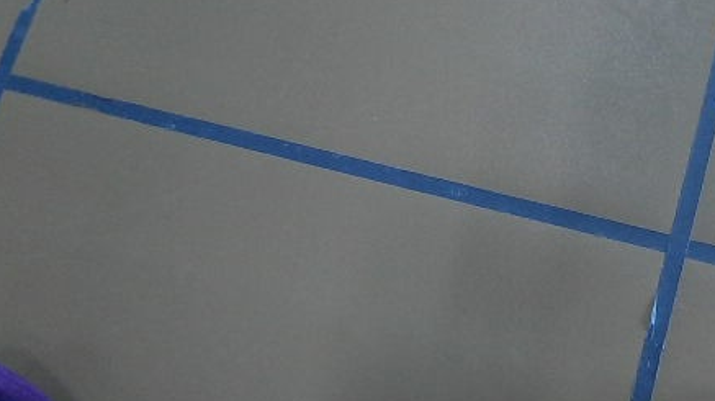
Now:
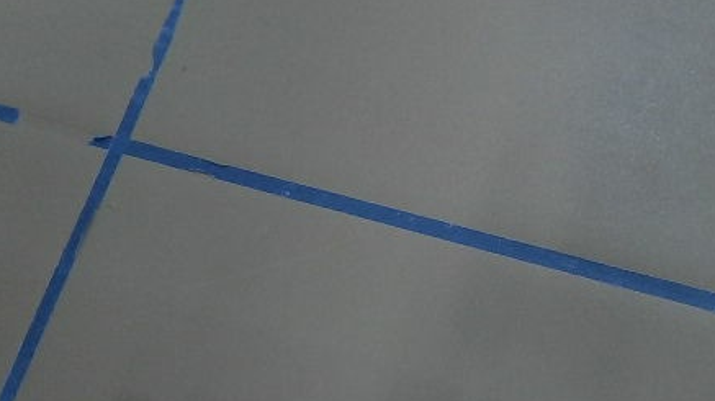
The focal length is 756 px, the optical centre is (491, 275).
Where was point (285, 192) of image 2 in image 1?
[171, 125]
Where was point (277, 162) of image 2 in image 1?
[162, 95]
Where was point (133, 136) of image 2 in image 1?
[14, 70]
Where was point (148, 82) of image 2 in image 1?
[29, 14]
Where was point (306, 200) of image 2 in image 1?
[192, 132]
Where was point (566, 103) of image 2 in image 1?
[457, 30]
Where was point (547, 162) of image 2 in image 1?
[436, 90]
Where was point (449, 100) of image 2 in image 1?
[337, 28]
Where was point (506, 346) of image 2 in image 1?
[394, 275]
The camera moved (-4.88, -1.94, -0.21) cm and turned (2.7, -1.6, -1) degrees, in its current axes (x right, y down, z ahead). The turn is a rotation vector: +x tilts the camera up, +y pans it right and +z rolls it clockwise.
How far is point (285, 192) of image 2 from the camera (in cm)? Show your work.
Same point in image 1: (171, 125)
Lens distortion: small
Corrected for the turn = (171, 125) rotated by (-2.7, 1.6, 1) degrees = (200, 158)
Disparity in x = 200 − 285 = -85 px
Pixels from centre = 200 − 491 = -291 px
Depth = (focal length × move right − pixels from centre × move ahead) ÷ disparity = (756 × (-4.88) − (-291) × (-0.21)) ÷ (-85) = (-3689.28 − 61.11) ÷ (-85) = -3750.39 ÷ (-85) = 44.1 cm
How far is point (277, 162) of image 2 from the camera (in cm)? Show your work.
Same point in image 1: (162, 95)
Lens distortion: small
Corrected for the turn = (162, 95) rotated by (-2.7, 1.6, 1) degrees = (193, 129)
Disparity in x = 193 − 277 = -84 px
Pixels from centre = 193 − 491 = -298 px
Depth = (focal length × move right − pixels from centre × move ahead) ÷ disparity = (756 × (-4.88) − (-298) × (-0.21)) ÷ (-84) = (-3689.28 − 62.58) ÷ (-84) = -3751.86 ÷ (-84) = 44.7 cm
